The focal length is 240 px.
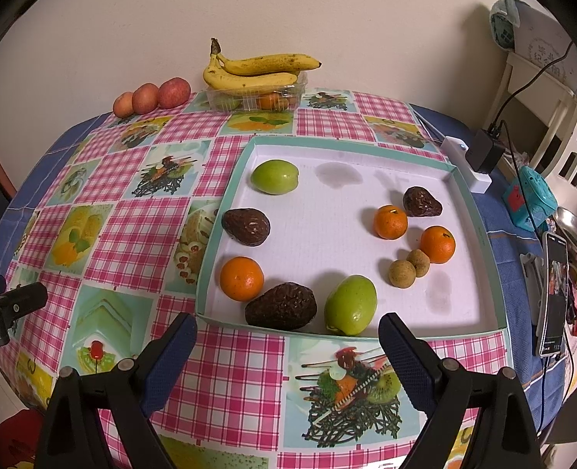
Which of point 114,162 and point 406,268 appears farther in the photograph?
point 114,162

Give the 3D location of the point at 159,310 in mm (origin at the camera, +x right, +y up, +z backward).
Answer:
(-120, -69, -189)

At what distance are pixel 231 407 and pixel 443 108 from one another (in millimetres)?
713

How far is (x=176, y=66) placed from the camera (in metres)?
0.430

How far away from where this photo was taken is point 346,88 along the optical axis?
0.464 m

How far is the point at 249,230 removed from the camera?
20.5 centimetres

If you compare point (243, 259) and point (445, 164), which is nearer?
point (243, 259)

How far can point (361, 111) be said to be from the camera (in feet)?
1.345

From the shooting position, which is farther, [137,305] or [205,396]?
[137,305]

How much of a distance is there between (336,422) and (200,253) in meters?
0.196

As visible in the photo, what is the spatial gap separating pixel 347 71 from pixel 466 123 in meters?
0.358

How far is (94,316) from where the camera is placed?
0.176 meters

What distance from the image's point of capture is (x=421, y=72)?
1.300 ft

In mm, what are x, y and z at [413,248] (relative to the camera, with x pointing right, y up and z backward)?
(131, -13, -224)

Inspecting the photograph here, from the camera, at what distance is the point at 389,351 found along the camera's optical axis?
0.291ft

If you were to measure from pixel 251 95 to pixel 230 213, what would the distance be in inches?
10.33

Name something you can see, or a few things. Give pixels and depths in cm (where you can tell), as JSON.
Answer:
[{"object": "clear punnet", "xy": [256, 96]}, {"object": "phone", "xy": [553, 299]}, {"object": "shallow teal-rimmed white tray", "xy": [477, 231], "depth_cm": 21.9}, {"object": "teal toy", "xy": [529, 202]}]

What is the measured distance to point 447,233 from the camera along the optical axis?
0.647 ft
